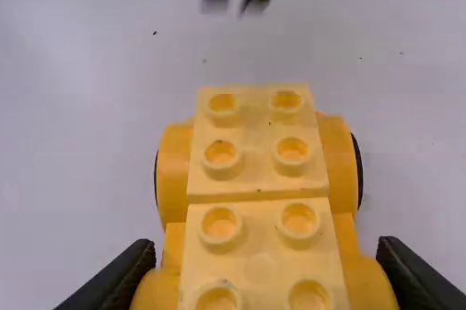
What distance lies between the studs at (292, 154) and the tips of the gripper? Roughly is fine.
3 cm.
